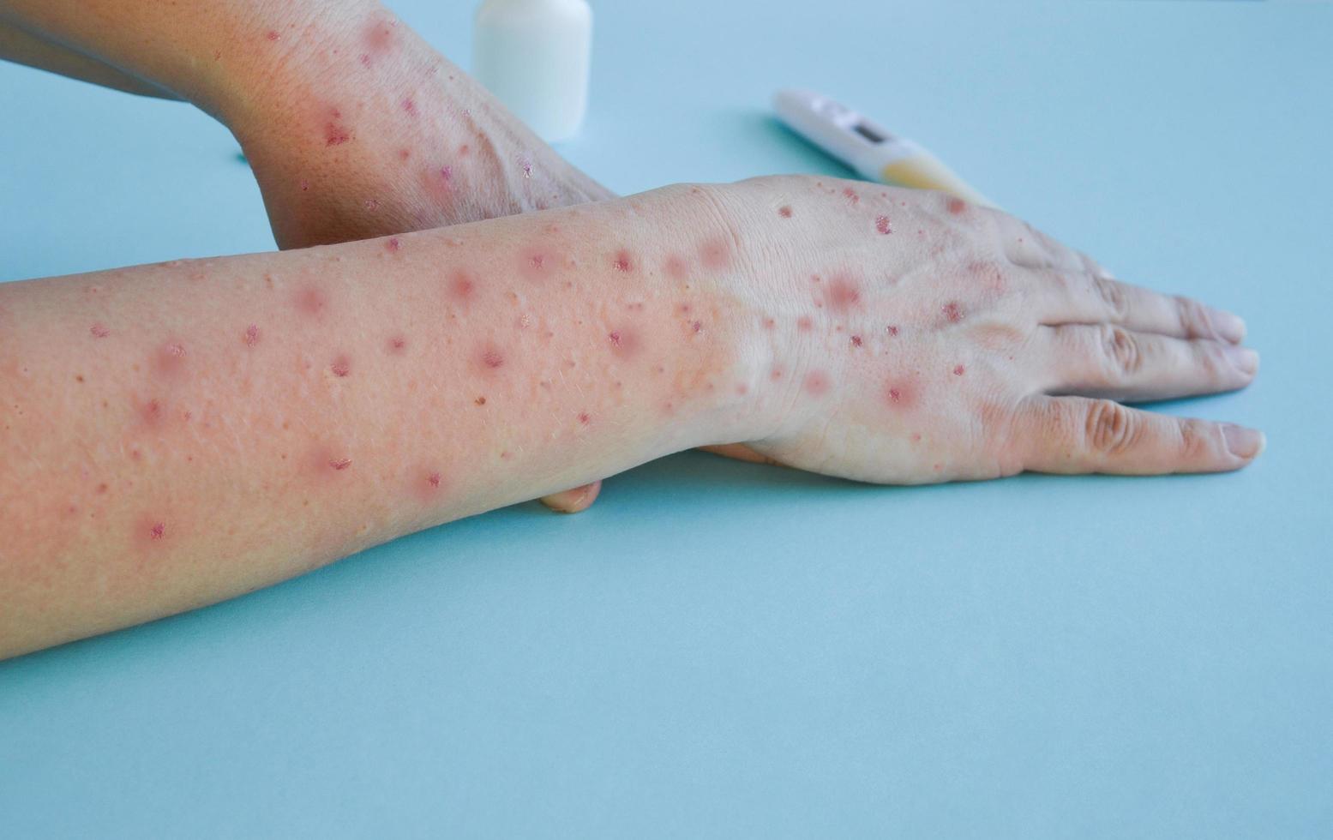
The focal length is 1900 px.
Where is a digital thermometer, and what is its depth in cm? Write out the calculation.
Position in the image: (867, 144)
Edges: (773, 99), (992, 206)
Size in pixels = √((992 - 773)² + (206 - 99)²) = 244 px
True size ≈ 8.5 cm
Distance from the camera = focal length · true size / size in pixels = 1900 · 8.5 / 244 = 66.2 cm
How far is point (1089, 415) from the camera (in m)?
0.498
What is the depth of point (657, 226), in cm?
45.9
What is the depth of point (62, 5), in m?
0.469
